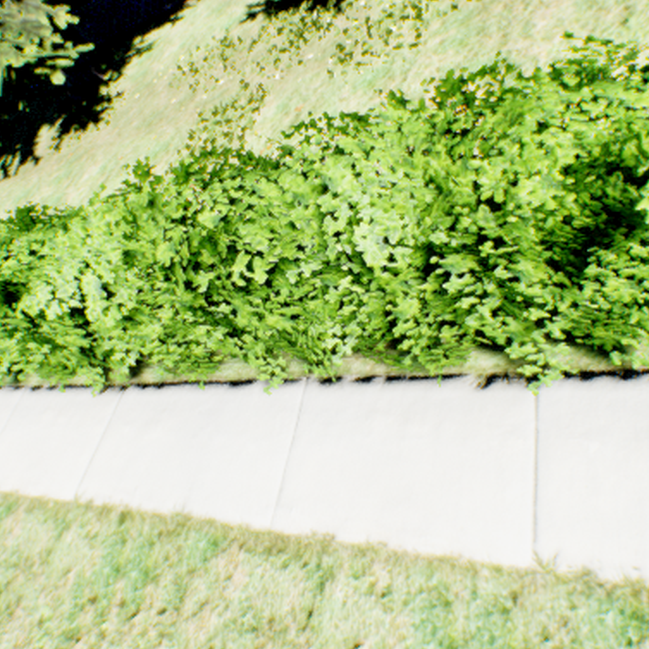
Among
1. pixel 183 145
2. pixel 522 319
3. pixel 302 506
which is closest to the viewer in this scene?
pixel 522 319

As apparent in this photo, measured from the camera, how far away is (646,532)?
2987mm

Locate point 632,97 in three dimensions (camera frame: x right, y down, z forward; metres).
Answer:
(1.44, -1.07, 2.53)

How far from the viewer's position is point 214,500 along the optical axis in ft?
14.4

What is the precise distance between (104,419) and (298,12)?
7.77m

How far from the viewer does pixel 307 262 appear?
3310 mm

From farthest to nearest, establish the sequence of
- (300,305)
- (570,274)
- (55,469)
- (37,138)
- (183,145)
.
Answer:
(37,138) > (183,145) > (55,469) > (300,305) > (570,274)

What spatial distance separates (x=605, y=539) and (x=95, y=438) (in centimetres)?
446

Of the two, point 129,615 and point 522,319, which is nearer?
point 522,319

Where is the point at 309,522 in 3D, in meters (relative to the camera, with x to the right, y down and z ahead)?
(-0.11, 1.33, 3.92)

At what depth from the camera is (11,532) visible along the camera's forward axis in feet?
17.4

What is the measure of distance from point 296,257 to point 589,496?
216 cm

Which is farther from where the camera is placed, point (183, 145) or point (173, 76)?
point (173, 76)

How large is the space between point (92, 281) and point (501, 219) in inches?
116

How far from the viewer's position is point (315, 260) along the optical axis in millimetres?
3278

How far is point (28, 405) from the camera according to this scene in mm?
6396

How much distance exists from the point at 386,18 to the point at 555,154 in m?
6.60

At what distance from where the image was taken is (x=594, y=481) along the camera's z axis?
322cm

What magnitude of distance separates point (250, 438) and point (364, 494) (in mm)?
1156

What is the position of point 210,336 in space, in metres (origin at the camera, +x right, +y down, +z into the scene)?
(-0.99, 0.08, 4.78)

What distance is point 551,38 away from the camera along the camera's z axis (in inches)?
224

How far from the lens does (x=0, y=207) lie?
37.2ft
